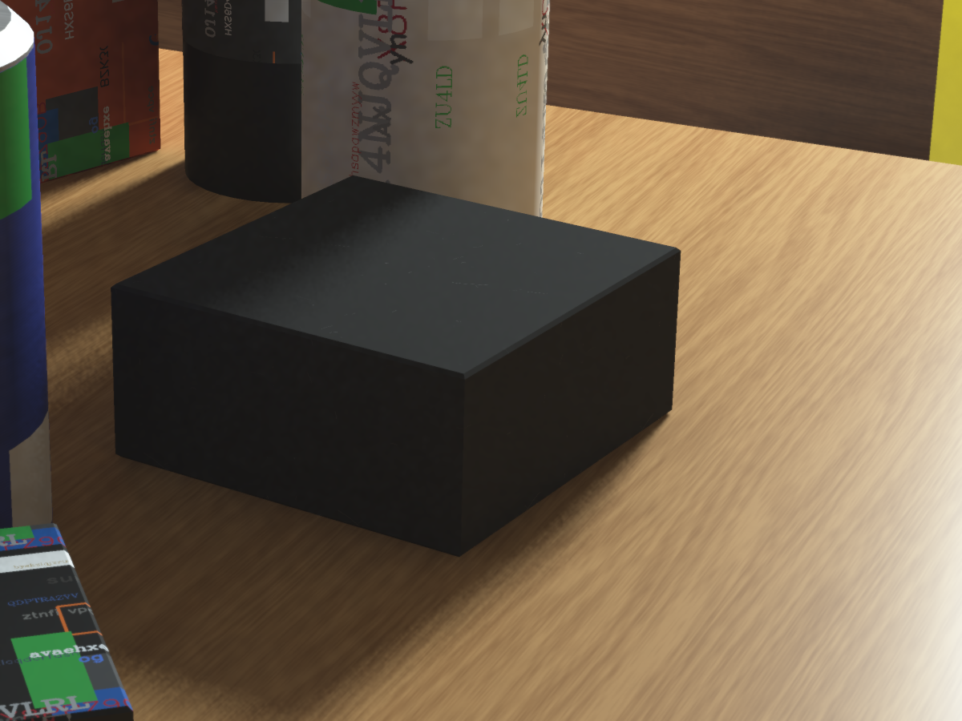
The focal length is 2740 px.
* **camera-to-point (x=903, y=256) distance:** 732 millimetres
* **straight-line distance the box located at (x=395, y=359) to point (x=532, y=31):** 161 millimetres
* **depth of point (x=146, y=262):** 714 millimetres
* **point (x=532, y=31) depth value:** 685 millimetres
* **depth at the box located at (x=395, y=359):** 550 millimetres
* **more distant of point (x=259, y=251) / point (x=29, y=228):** point (x=259, y=251)
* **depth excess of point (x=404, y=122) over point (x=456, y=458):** 129 millimetres
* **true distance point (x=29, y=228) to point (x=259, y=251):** 91 millimetres
